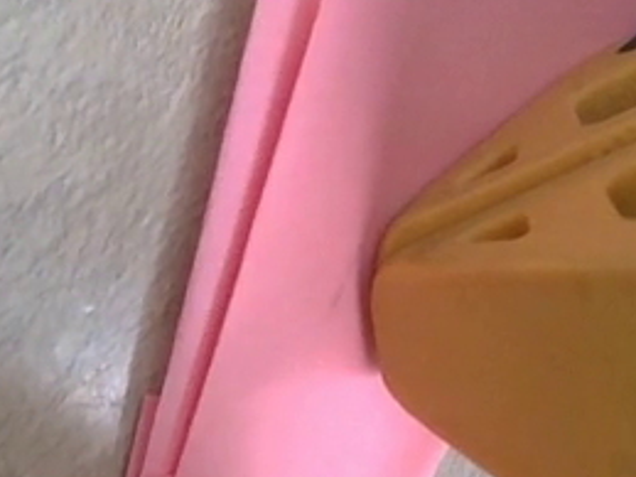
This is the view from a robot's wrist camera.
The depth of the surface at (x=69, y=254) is 7.1 centimetres.
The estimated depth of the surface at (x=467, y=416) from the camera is 8.6 centimetres.
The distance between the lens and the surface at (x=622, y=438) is 7.4 centimetres.
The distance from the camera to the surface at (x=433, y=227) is 9.1 centimetres.
